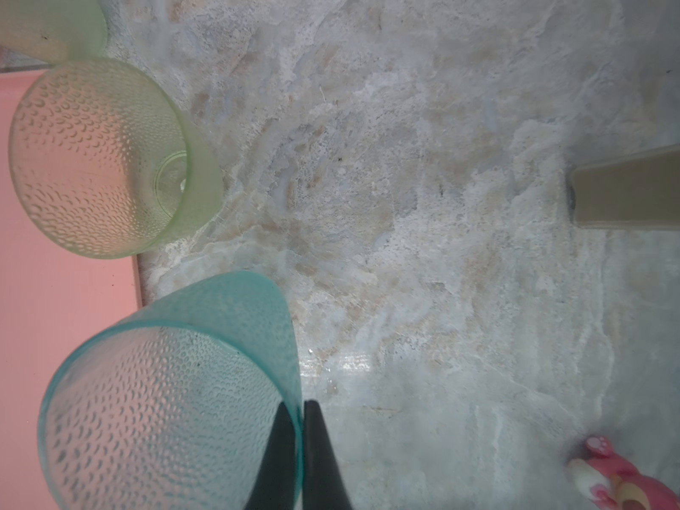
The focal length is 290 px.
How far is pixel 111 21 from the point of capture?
0.183 metres

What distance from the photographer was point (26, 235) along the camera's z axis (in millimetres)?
184

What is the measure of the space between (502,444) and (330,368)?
0.152m

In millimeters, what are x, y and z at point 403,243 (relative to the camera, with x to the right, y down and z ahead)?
(45, -8, 227)

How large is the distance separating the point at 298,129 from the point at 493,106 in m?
0.142

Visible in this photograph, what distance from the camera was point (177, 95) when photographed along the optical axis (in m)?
0.194

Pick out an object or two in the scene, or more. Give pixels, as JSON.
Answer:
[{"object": "beige bottle", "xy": [653, 189]}]

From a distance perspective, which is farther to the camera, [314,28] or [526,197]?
[526,197]

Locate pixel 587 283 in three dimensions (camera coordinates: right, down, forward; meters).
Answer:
(0.184, 0.020, 0.248)

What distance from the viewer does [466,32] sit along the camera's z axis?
0.218 meters

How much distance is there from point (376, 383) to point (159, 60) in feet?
0.924

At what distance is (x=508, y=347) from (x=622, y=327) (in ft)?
0.283

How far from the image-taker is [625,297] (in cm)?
25.3

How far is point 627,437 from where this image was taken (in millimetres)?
265

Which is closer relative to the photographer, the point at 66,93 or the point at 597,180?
the point at 66,93

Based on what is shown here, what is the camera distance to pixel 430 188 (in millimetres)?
226

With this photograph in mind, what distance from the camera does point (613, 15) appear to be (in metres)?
0.230
